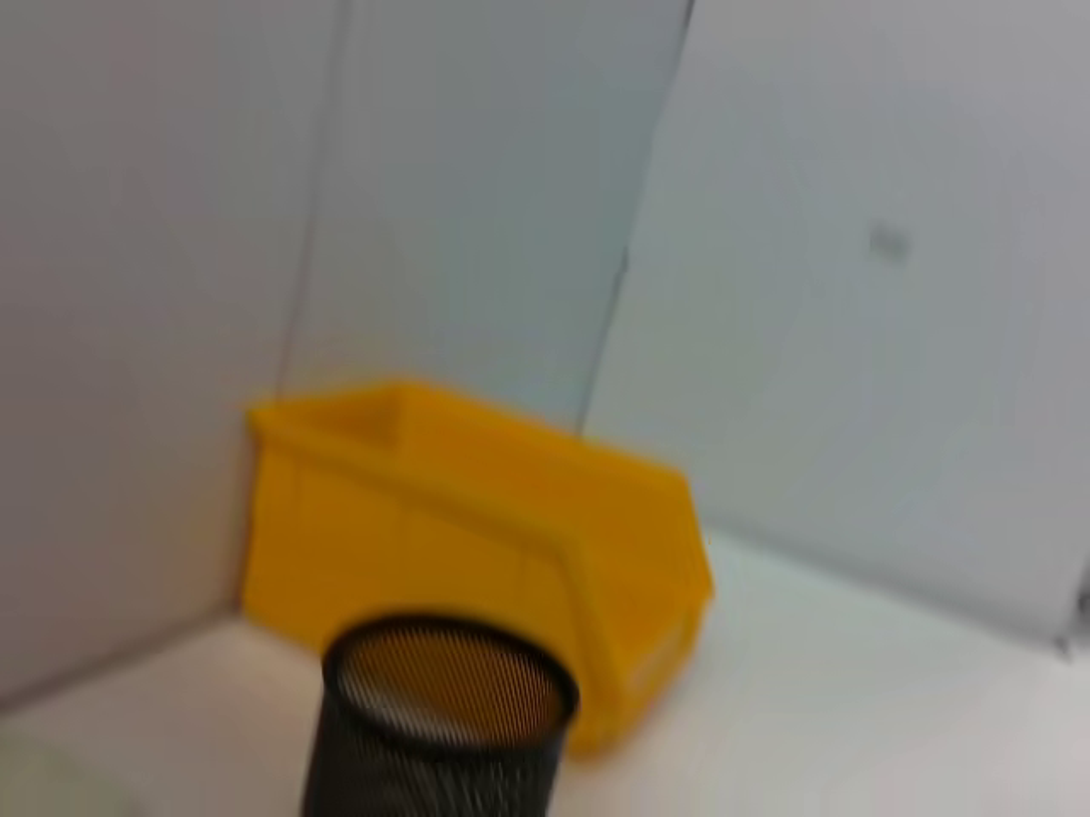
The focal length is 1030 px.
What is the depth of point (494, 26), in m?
0.58
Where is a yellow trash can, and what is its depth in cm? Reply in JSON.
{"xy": [477, 545], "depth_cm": 45.9}
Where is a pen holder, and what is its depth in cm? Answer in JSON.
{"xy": [443, 714], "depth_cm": 37.4}
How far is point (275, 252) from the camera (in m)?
0.48
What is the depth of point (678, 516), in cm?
55.0
